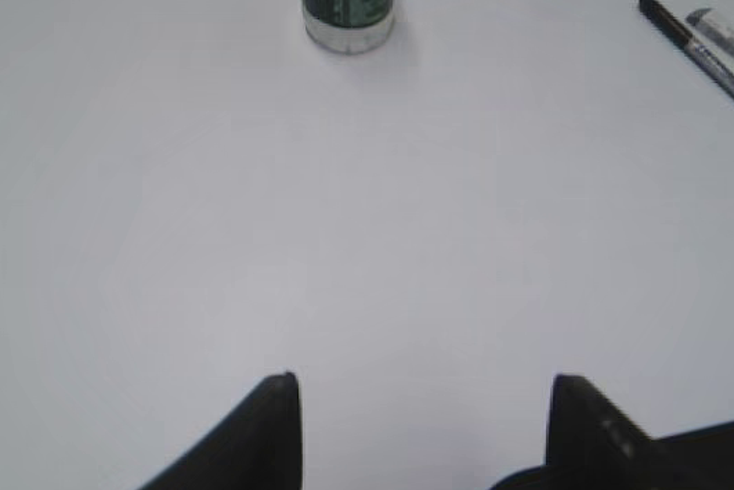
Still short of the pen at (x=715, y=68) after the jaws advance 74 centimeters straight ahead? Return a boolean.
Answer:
false
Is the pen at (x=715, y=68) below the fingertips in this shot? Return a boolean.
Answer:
false
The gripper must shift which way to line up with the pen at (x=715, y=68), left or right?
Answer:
right
